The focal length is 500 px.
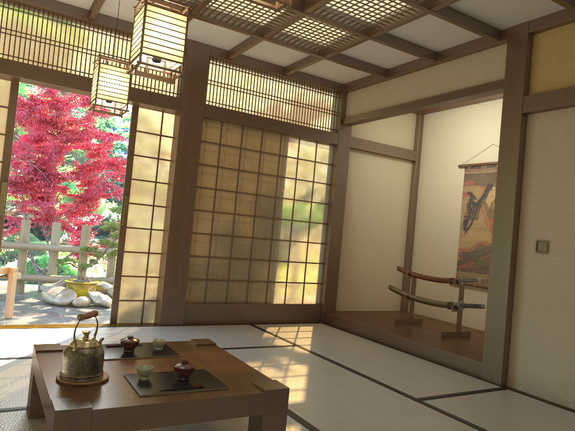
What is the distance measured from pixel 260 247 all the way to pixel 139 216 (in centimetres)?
141

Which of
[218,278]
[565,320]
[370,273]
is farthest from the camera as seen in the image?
[370,273]

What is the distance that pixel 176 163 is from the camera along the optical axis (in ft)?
16.9

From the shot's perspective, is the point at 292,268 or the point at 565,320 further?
the point at 292,268

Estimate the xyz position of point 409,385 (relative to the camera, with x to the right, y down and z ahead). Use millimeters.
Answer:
(922, 1288, 3775)

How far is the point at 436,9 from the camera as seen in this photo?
3869 mm

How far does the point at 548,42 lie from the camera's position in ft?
13.2

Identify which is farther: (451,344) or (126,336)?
(451,344)

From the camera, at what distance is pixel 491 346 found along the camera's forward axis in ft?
13.5

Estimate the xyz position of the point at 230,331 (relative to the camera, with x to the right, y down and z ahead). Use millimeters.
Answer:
(-588, 1196, 5135)

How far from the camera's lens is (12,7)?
4455mm

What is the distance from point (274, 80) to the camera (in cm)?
585

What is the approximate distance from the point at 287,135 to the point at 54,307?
3.53 meters

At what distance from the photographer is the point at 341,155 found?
20.5 ft

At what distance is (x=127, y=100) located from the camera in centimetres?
349

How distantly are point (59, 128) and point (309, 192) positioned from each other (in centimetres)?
371

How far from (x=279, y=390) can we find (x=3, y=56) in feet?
13.0

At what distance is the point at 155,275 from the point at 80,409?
11.4 feet

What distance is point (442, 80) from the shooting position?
4.95 m

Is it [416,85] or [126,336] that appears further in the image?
[416,85]

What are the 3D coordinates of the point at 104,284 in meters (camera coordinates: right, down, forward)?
(-2.58, 0.97, 7.02)

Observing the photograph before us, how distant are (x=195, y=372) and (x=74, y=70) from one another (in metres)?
3.51

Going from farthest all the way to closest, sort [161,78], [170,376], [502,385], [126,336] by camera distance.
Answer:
1. [126,336]
2. [502,385]
3. [161,78]
4. [170,376]
